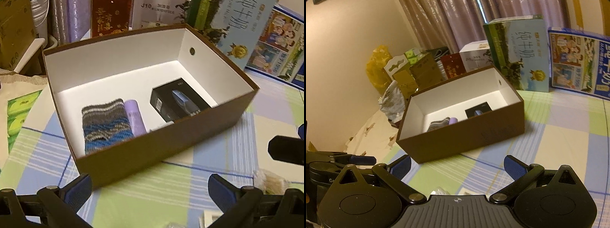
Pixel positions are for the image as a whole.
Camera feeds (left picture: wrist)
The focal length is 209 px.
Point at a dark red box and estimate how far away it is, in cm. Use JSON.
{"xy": [111, 15], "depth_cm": 48.1}
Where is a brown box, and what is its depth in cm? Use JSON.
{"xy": [169, 141], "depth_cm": 31.6}
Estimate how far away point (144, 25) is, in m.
0.491
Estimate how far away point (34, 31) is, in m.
1.100
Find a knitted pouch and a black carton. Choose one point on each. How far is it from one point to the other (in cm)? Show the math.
Knitted pouch: pixel (105, 127), depth ≈ 36.6 cm
Black carton: pixel (178, 102), depth ≈ 39.7 cm
Offset across the image ≈ 14.1 cm
Depth offset = 39.7 - 36.6 = 3.1 cm
Straight-line distance = √(offset across the image² + depth offset²) = √(14.1² + 3.1²) = 14.4 cm
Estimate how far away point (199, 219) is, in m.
0.312
